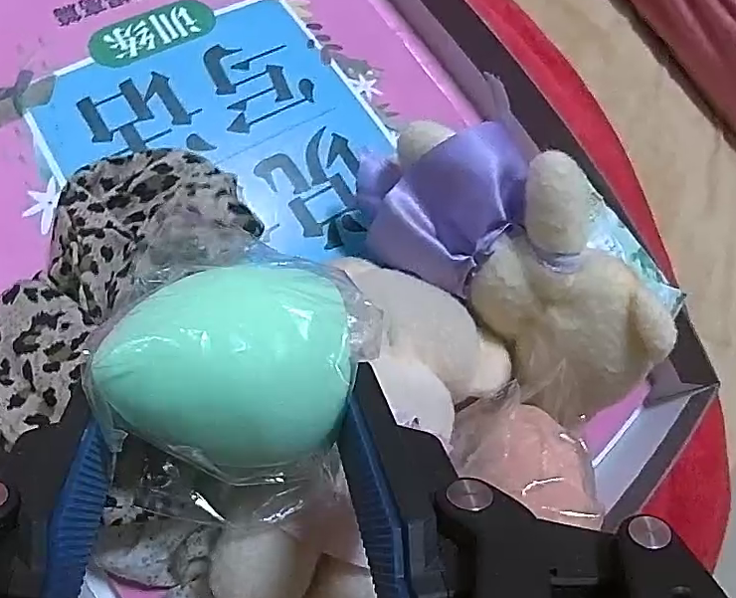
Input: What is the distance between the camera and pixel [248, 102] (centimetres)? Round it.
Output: about 21 cm
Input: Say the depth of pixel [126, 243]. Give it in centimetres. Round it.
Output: about 14 cm
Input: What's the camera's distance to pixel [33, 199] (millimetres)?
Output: about 170 mm
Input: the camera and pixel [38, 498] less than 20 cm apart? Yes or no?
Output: yes
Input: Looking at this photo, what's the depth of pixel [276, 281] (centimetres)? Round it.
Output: about 11 cm
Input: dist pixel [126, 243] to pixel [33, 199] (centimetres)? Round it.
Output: about 5 cm
